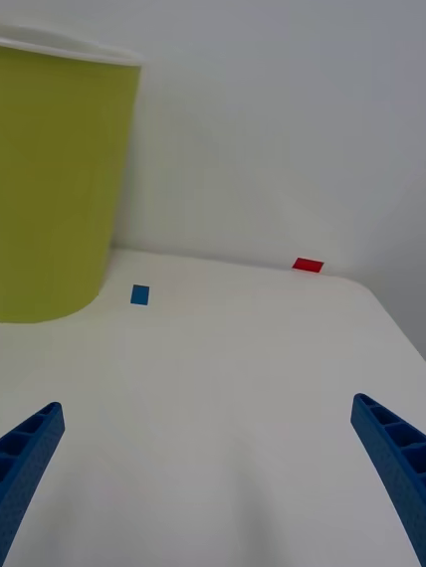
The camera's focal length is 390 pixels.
(1) Estimate how far from the lens the surface at (221, 204) is. In cm, please.
Solution: I'd say 51.8cm.
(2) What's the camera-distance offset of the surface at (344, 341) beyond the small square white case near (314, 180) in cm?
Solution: There isn't a small square white case in this view.
(3) Find the light green bin. Give the pixel, then the depth in cm.
Solution: (42, 175), 29.3cm
(4) Please verify whether the lens is less than 20cm from the surface at (41, 330). Write 1 for yes and 0 for no.
Solution: 0
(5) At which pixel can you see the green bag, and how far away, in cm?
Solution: This photo doesn't show any green bag.
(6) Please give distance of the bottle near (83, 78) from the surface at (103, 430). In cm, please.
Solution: I can't tell, because I don't see any bottle.
